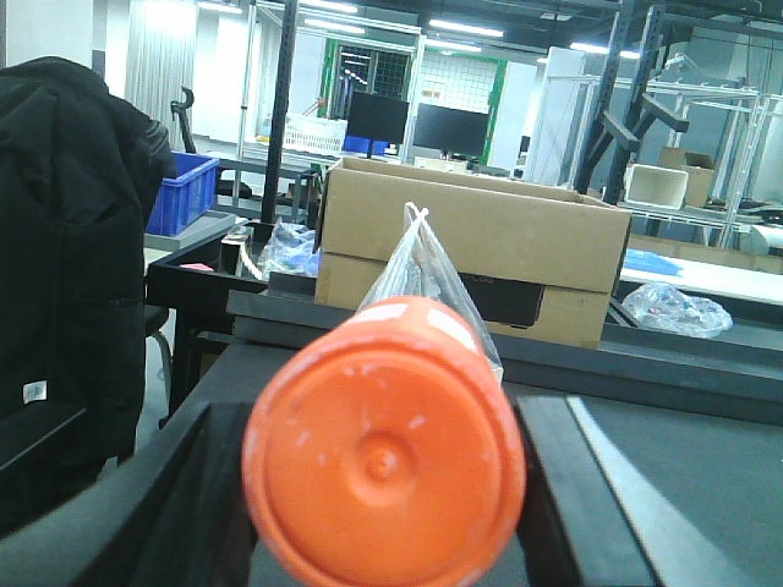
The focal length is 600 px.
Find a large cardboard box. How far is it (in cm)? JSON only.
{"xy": [534, 251], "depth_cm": 90.9}
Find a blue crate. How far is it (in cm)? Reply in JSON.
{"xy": [186, 196], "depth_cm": 152.4}
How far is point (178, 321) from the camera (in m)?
1.36
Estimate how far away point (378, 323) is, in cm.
10.3
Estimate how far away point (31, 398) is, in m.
0.90
